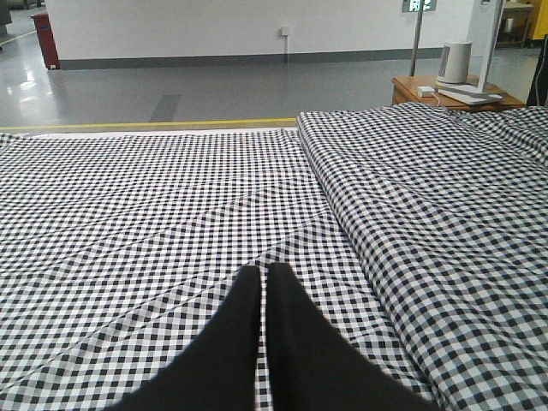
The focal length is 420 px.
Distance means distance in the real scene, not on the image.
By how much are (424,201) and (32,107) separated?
3.73 meters

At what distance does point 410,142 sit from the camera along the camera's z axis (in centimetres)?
114.1

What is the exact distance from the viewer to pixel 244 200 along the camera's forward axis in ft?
3.46

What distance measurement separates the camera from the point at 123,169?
48.90 inches

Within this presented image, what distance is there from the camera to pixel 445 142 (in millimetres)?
1117

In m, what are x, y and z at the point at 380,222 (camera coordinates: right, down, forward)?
(0.225, 0.065, 0.816)

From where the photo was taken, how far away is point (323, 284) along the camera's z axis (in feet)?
2.56

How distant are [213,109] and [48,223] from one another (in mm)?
2570

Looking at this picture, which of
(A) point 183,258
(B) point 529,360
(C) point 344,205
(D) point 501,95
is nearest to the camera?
(B) point 529,360

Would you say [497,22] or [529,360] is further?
[497,22]

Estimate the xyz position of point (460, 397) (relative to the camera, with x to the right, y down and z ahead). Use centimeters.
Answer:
(23.2, 24.7, 50.3)

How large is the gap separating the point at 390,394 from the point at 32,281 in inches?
35.24

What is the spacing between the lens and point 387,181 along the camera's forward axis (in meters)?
0.95

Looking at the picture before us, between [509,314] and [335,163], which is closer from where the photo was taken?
[509,314]

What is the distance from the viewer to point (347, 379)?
0.215ft

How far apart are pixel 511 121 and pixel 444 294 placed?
102.4 centimetres

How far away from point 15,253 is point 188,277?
388mm

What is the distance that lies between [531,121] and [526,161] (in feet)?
1.60

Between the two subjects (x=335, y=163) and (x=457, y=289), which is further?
(x=335, y=163)

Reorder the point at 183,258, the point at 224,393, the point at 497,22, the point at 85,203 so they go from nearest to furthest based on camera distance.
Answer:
the point at 224,393 → the point at 183,258 → the point at 85,203 → the point at 497,22

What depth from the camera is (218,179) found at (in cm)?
117.0

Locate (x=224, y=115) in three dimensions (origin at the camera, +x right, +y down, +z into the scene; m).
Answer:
(-0.310, -0.580, 3.323)

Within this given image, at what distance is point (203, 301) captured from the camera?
0.75 meters
